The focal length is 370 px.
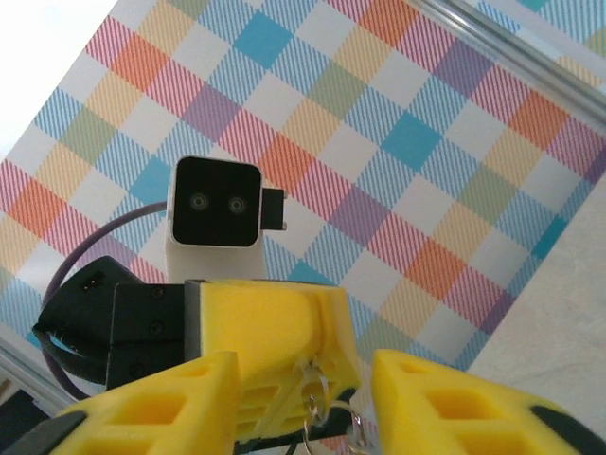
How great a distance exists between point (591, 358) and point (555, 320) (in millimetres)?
91

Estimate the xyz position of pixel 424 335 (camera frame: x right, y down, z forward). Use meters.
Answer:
(0.237, 0.200, 0.698)

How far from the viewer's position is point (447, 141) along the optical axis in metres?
0.709

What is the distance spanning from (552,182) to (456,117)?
0.221 m

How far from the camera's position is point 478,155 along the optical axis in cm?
70.7

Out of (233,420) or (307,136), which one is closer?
(233,420)

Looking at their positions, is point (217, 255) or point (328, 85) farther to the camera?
point (328, 85)

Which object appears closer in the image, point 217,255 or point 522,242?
point 217,255

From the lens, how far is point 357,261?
704 mm

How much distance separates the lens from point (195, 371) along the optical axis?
0.264ft

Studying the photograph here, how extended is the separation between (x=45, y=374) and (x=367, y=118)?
80.0 centimetres

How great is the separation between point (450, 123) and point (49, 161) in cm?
78.6

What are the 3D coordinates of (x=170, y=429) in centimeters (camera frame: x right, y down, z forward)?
(-2.1, 3.2, 6.0)

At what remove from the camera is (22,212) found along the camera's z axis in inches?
28.62

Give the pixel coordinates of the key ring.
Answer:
(322,409)

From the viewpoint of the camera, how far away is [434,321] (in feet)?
2.292

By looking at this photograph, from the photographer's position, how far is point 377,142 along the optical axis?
711 mm

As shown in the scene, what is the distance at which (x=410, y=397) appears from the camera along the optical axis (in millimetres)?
67
